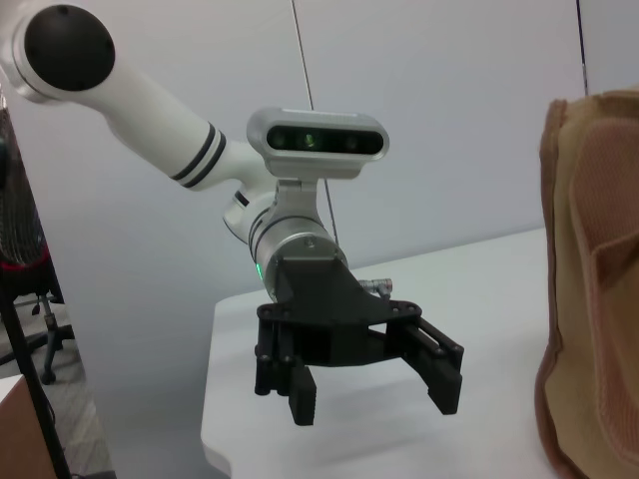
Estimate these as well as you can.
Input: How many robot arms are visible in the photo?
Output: One robot arm.
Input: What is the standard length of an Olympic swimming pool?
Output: 50 metres.
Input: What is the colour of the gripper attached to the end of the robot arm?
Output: The gripper is black.
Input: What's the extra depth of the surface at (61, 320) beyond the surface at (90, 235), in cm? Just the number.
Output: 223.5
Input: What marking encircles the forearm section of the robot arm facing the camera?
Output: Dark stripes encircle that section of the arm.
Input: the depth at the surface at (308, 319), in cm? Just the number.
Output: 33.4
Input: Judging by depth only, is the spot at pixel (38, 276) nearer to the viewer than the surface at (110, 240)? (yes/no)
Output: no
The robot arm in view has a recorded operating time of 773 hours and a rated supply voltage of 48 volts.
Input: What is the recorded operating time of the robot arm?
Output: 773 hours.
